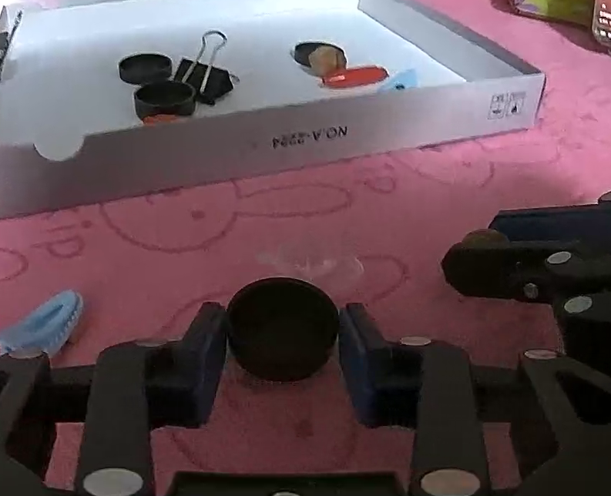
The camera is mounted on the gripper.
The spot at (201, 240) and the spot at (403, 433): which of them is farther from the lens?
The spot at (201, 240).
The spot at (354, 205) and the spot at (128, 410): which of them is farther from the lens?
The spot at (354, 205).
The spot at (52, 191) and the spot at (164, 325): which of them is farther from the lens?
The spot at (52, 191).
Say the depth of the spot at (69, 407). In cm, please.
9.3 cm.
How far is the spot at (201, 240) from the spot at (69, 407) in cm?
13.5 cm.
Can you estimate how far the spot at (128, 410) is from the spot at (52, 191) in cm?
16.8 cm.
